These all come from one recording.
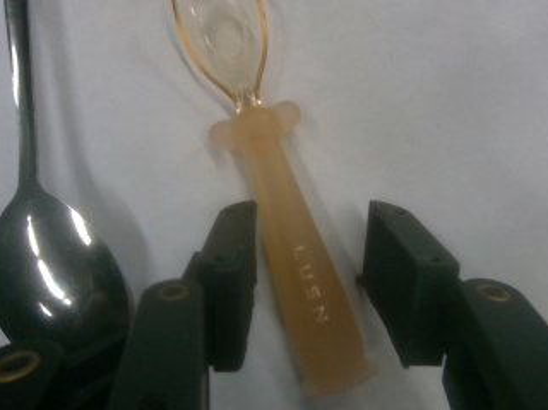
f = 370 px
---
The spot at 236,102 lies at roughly one hundred sixteen millimetres from the camera.
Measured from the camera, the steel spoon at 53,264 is one hundred two millimetres away.
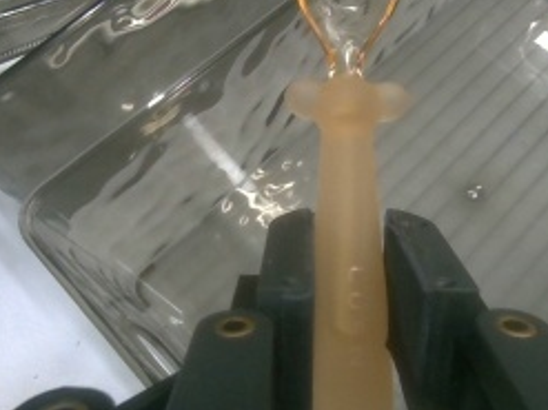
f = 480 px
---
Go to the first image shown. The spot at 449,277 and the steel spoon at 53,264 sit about ninety-nine millimetres from each other.
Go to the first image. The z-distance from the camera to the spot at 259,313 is one hundred nine millimetres.
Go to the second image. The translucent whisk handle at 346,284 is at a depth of eighty-two millimetres.
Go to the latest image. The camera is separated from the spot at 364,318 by eighty-one millimetres.
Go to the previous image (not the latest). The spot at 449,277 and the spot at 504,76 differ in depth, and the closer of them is the spot at 449,277.
